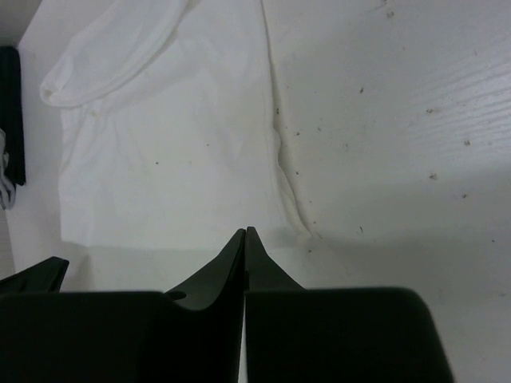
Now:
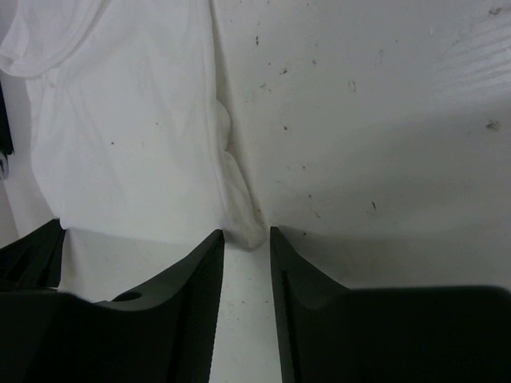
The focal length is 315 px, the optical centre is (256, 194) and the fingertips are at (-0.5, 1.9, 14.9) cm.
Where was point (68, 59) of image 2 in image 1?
[115, 91]
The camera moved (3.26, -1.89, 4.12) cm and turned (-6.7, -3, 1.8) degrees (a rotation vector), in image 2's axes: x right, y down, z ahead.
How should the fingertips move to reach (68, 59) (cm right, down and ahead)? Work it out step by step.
Match in image 1: (115, 91)
Lens distortion: small
Corrected for the turn = (115, 91) rotated by (6.7, 3, -1.8) degrees = (125, 56)
Shift in x = 125 − 68 = 57 px
Pixels from centre = 125 − 256 = -131 px
Depth = (focal length × move right − pixels from centre × move ahead) ÷ shift = (315 × 3.26 − (-131) × 4.12) ÷ 57 = (1026.9 − (-539.72)) ÷ 57 = 1566.62 ÷ 57 = 27.5 cm
Right of the camera ≈ -16.7 cm
Down from the camera ≈ -12.0 cm
From the fingertips = (right, down, depth) − fingertips = (-16.7, -12.0, 27.5) − (-0.5, 1.9, 14.9) = (-16.2, -13.9, 12.6) cm
Between the fingers? no
